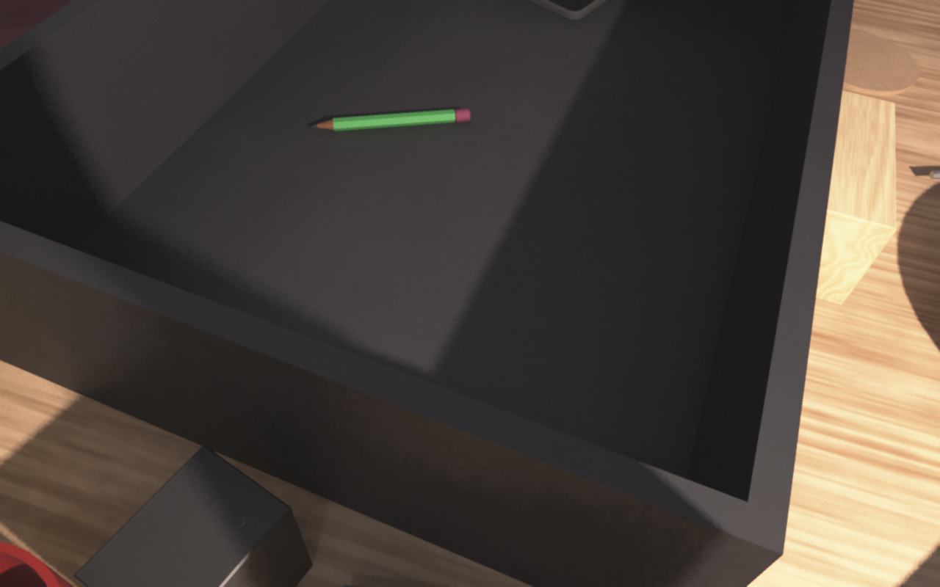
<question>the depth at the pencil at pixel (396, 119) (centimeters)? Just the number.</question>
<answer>51.5</answer>
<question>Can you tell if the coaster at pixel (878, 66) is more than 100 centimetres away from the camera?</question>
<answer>no</answer>
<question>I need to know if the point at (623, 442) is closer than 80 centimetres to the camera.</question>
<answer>yes</answer>
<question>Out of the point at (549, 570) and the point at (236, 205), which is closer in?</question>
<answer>point at (549, 570)</answer>
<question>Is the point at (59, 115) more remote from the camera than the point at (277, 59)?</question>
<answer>no</answer>
